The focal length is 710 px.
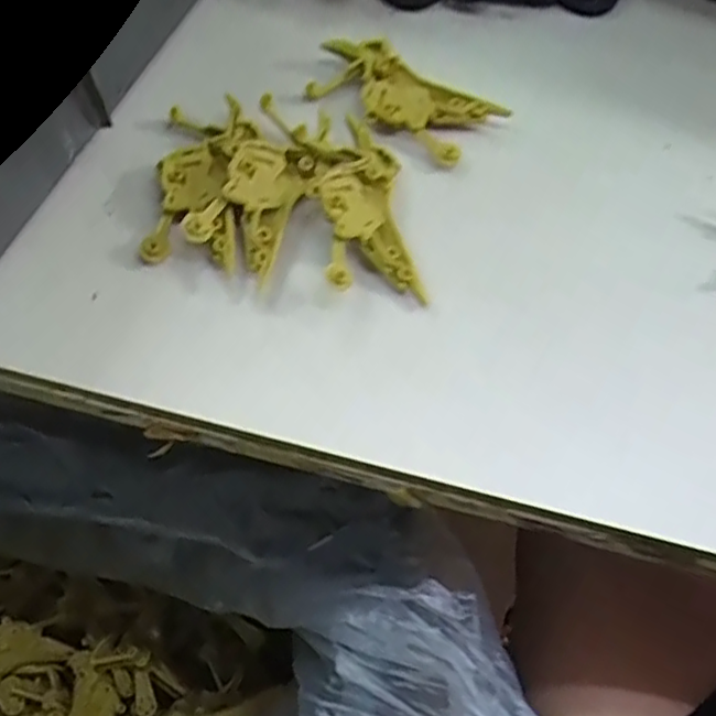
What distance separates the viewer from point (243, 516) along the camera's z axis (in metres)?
0.397

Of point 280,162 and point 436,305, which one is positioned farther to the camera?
point 436,305

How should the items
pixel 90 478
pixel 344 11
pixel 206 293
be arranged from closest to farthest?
pixel 206 293, pixel 90 478, pixel 344 11

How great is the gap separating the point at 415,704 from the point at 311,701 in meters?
0.053

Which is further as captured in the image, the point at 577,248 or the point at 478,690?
the point at 577,248

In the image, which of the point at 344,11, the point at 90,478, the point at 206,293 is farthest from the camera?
the point at 344,11

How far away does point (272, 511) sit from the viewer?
1.293 feet

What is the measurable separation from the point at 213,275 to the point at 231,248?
0.62 inches

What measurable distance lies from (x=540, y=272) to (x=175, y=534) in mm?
260

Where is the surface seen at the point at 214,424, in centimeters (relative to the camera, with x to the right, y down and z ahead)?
(-6.2, 2.9, 30.6)

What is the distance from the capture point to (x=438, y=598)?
0.354m

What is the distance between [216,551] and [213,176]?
20.8 cm

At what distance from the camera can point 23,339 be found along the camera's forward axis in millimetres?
336

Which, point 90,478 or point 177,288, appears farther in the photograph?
point 90,478

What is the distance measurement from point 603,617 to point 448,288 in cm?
22.0

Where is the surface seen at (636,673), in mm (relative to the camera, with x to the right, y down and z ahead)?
(163, 185, 418)

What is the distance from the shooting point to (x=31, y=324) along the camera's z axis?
0.339m

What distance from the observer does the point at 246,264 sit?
332 mm

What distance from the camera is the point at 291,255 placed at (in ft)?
1.114

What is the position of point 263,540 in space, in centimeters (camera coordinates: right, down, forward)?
(-5.3, 10.2, 39.9)

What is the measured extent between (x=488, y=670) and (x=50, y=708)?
38.4 centimetres

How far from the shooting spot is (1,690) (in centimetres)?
56.3

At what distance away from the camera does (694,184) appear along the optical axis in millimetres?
365
